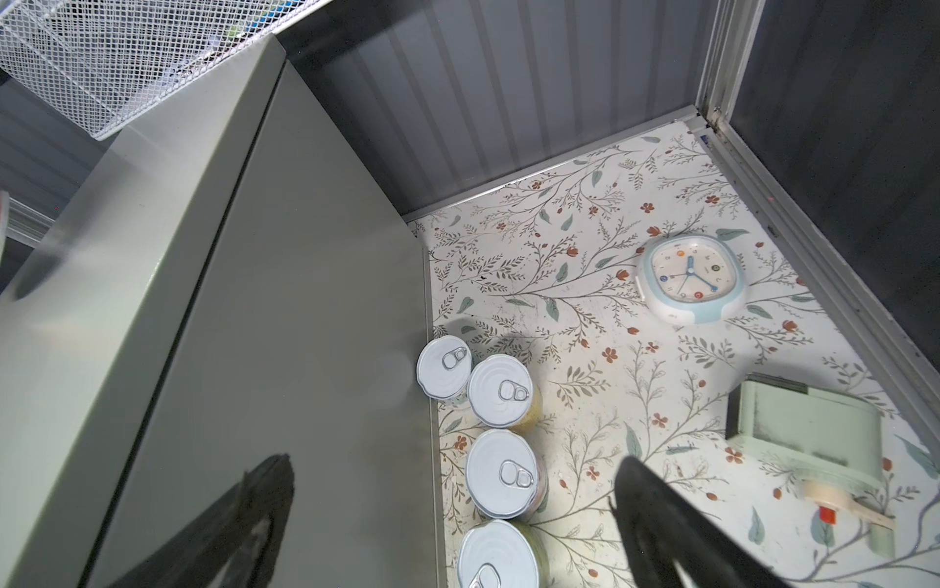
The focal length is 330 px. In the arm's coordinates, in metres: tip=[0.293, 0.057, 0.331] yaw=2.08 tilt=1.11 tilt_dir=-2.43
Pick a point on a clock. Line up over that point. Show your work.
Clock: pixel (690, 276)
Where the gripper would land: (567, 513)
Error right in the picture ~ 0.182 m
Error up in the picture ~ 0.209 m
Picture right, in the arm's axes = (cos(yaw), sin(yaw)) = (cos(2.08), sin(2.08)) = (-0.487, 0.873)
Picture up, in the arm's axes = (-sin(yaw), cos(yaw)) = (-0.873, -0.487)
Move = error right * picture right + error up * picture up = 0.182 * (-0.487, 0.873) + 0.209 * (-0.873, -0.487) = (-0.271, 0.057) m
Goal = tip + move = (0.293, 0.057) + (-0.271, 0.057) = (0.022, 0.114) m
Distance to move = sqrt((-0.271)**2 + 0.057**2) = 0.277 m
Lined up before moving (within 0.02 m)? 0.277 >= 0.02, so no
